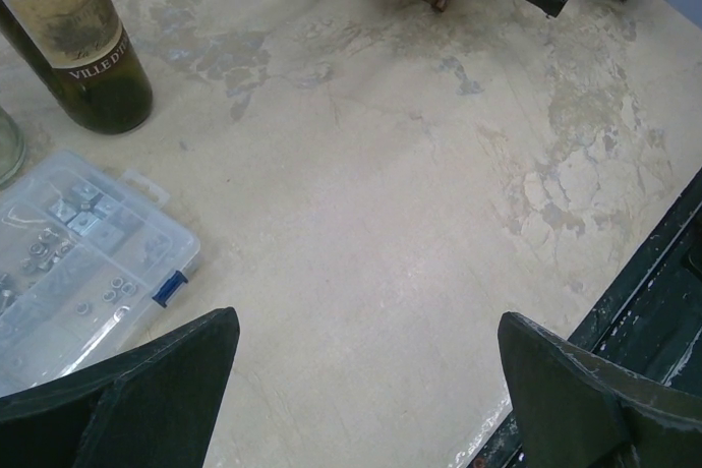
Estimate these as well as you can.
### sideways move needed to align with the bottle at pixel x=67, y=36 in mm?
left: 210 mm

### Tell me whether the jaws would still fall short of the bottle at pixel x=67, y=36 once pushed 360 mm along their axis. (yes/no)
no

